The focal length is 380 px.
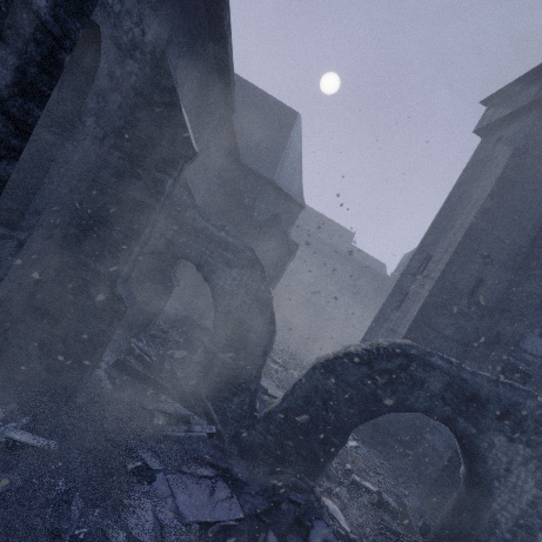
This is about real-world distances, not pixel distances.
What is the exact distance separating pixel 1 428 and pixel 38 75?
192 inches

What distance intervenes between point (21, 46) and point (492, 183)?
1531cm

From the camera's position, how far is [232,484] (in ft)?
21.2

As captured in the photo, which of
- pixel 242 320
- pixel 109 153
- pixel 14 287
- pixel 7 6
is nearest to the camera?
pixel 7 6

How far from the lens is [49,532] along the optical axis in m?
3.86

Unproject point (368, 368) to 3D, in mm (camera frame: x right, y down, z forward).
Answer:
(1950, 1956, 7624)

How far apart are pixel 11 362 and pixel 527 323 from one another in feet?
45.3

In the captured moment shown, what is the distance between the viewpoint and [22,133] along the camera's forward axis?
2.27 meters

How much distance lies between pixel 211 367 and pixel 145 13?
22.5 ft

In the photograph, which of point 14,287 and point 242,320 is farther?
point 242,320

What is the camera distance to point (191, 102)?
26.7ft

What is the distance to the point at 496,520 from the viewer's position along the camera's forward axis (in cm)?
758

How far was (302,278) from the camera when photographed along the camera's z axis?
35.1m

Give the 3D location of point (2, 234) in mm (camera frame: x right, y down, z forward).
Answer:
(-3338, -454, 4586)

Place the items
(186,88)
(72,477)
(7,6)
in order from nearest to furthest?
(7,6)
(72,477)
(186,88)

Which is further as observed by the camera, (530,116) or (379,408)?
(530,116)

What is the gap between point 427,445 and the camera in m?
13.4

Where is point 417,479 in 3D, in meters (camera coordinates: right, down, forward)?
(4.93, 7.00, 12.86)

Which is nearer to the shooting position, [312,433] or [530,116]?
[312,433]

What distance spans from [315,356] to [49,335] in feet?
63.5

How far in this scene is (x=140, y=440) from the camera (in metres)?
6.13

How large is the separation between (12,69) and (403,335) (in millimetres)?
13740

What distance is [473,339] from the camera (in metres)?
13.9
